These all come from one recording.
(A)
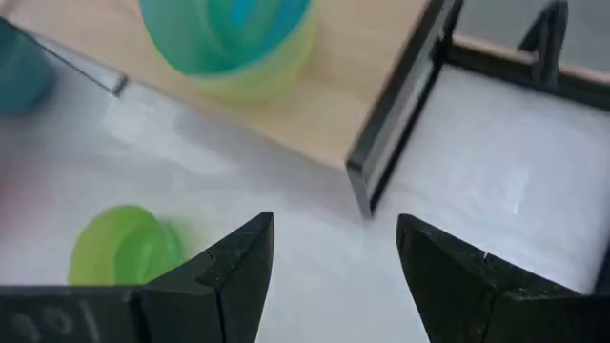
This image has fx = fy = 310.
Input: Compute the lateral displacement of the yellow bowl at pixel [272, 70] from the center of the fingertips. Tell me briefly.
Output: From here, 1.3 inches to the left.
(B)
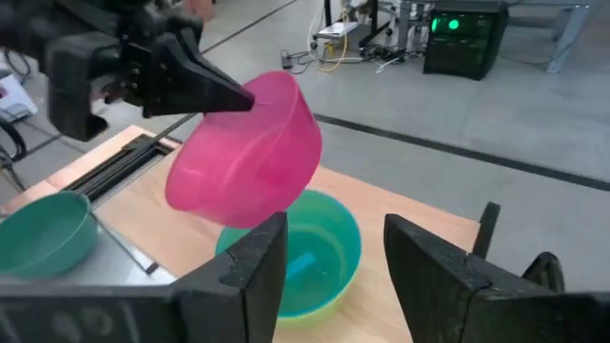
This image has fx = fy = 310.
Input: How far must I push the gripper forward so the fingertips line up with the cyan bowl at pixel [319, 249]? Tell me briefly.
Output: Close to 5.9 inches.
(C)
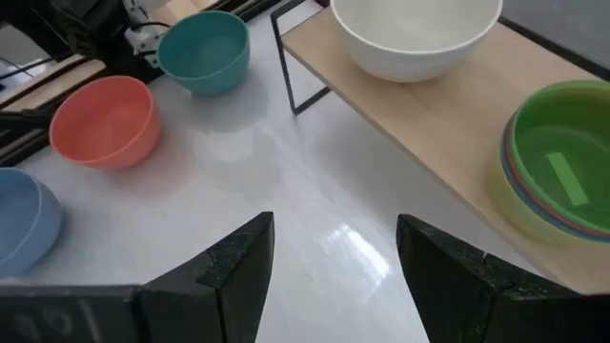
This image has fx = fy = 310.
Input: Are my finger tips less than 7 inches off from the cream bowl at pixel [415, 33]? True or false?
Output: False.
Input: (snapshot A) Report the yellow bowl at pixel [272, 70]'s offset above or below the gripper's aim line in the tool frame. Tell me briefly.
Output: Estimate: 1.9 inches up.
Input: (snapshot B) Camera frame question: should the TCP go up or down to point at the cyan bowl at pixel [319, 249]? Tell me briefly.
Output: Needs to go down.
